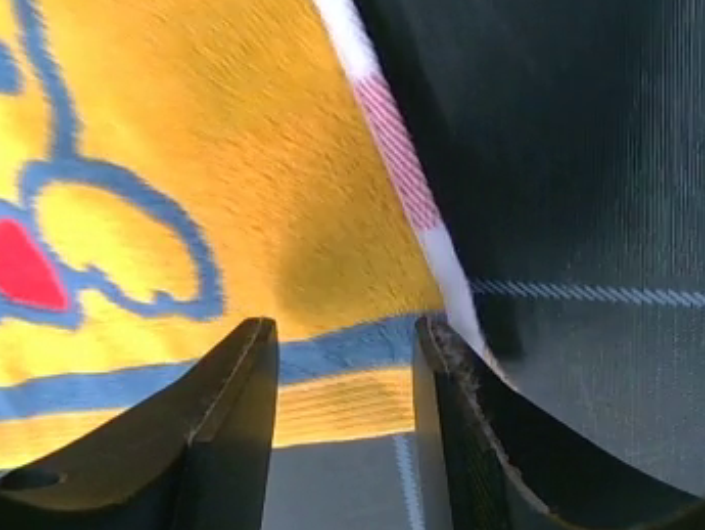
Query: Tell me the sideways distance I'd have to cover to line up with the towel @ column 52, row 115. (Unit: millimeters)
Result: Roughly 60 millimeters to the left.
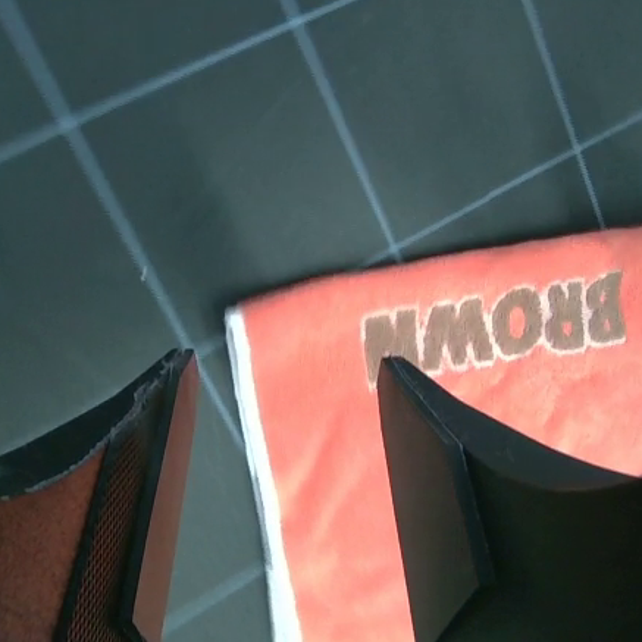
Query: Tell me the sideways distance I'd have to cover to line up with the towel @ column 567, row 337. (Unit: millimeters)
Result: Roughly 137 millimeters to the right.
